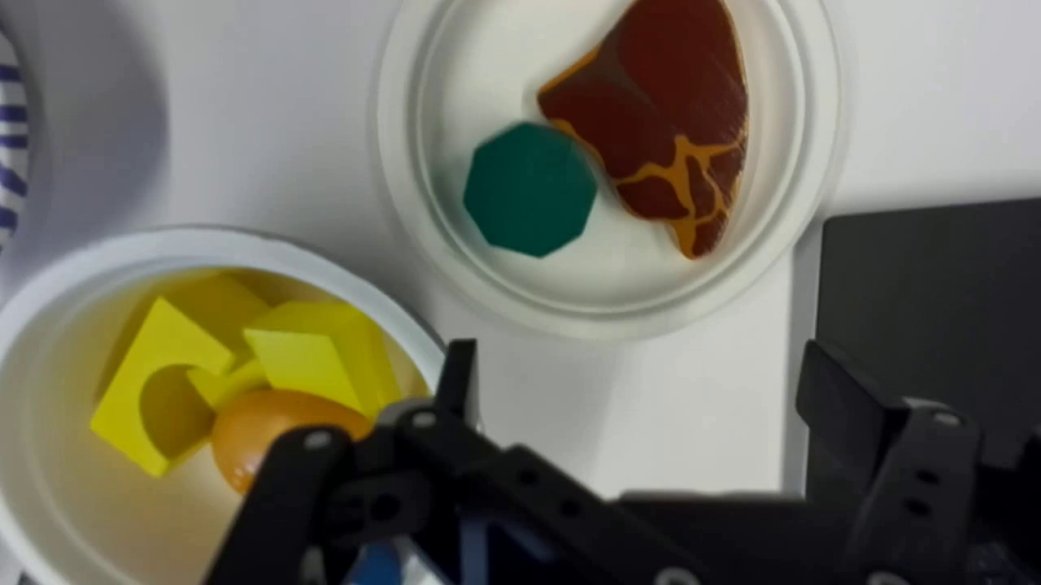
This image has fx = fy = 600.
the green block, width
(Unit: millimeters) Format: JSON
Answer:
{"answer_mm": 43}
